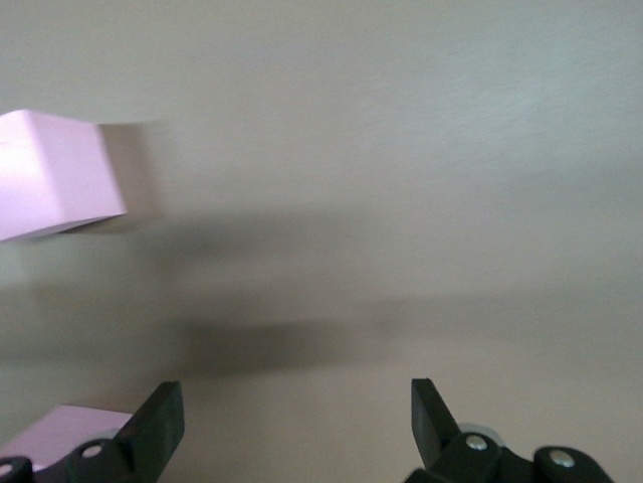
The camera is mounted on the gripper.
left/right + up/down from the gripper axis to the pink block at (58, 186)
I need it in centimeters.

Left by 13.8 cm / up by 8.5 cm.

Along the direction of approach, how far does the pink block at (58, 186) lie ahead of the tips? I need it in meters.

0.065 m.

